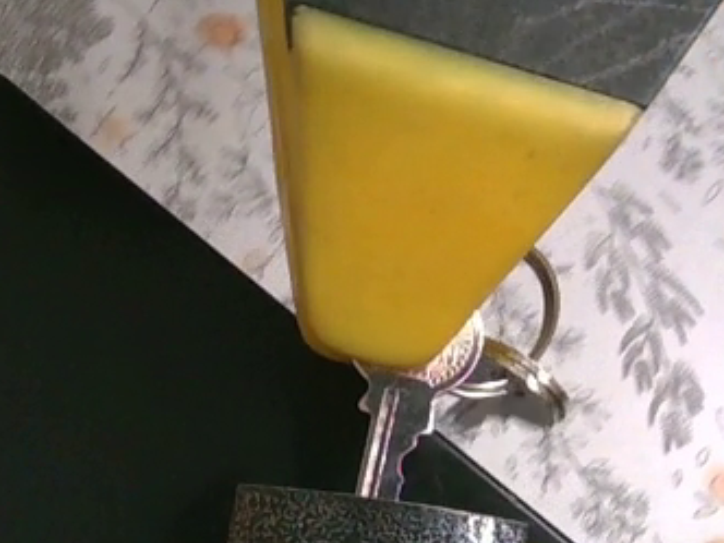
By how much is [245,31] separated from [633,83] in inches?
12.39

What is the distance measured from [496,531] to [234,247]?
0.24 metres

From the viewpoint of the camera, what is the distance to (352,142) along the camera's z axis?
8.4 centimetres

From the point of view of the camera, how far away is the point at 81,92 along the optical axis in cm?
35.6

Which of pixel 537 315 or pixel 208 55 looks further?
pixel 208 55

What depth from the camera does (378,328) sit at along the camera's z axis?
9.6cm

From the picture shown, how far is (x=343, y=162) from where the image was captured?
85 mm

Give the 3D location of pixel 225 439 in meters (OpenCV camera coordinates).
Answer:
(-0.019, 0.023, 0.116)

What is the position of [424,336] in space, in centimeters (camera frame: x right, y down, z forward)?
(0.7, 0.7, 9.6)

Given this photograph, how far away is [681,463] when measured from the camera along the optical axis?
0.29 meters

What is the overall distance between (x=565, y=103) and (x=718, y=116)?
0.31m

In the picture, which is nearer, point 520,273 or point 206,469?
point 206,469

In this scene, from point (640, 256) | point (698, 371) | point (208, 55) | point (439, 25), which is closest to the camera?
point (439, 25)

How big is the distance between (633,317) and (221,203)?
16.1 cm

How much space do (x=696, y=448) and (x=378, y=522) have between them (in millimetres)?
233

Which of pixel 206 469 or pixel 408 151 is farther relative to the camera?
pixel 206 469

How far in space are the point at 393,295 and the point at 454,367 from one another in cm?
1.5

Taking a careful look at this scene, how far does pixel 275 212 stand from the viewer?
329mm

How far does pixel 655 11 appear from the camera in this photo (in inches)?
3.26

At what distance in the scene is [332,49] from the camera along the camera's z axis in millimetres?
79

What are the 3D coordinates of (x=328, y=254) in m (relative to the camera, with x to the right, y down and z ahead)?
(-0.004, -0.002, 0.091)

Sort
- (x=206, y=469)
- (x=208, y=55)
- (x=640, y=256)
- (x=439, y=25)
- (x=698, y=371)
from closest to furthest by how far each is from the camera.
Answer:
(x=439, y=25) → (x=206, y=469) → (x=698, y=371) → (x=640, y=256) → (x=208, y=55)

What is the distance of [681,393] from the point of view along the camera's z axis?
0.30 metres
